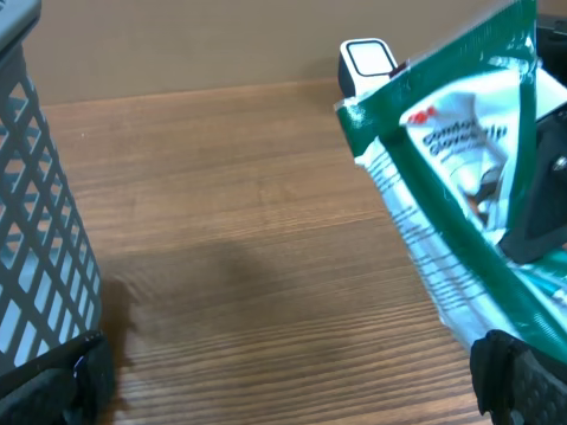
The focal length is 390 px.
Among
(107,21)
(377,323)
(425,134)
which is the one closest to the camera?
(425,134)

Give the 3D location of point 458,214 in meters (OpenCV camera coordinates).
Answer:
(0.095, 0.001, 0.204)

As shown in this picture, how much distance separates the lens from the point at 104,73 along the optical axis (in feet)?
2.211

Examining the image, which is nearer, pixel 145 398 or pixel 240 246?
pixel 145 398

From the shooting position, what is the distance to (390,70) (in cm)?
63.3

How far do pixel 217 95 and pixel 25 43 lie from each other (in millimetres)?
305

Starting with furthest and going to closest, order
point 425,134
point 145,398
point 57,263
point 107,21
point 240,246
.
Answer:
point 107,21 → point 240,246 → point 145,398 → point 57,263 → point 425,134

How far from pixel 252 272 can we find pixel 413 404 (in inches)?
8.02

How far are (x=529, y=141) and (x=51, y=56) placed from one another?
0.714m

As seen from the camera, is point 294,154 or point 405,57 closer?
point 294,154

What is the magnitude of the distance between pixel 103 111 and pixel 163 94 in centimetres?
10.9

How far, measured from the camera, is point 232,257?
442mm

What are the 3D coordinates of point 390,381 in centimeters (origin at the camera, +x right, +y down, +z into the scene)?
(9.6, 15.3, 34.0)

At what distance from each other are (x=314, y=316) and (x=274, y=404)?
0.092 meters

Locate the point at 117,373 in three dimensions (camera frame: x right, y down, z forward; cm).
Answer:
(-14.9, 14.5, 35.0)

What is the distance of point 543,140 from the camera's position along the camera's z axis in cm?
20.6

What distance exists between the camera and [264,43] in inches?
27.10

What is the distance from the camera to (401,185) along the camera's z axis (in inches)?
8.68

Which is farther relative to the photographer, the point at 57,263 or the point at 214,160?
the point at 214,160

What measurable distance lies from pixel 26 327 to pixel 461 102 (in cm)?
26.9

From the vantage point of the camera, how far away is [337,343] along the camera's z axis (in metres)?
0.366

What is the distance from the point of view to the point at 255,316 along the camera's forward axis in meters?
0.388

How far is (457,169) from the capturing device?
198 millimetres
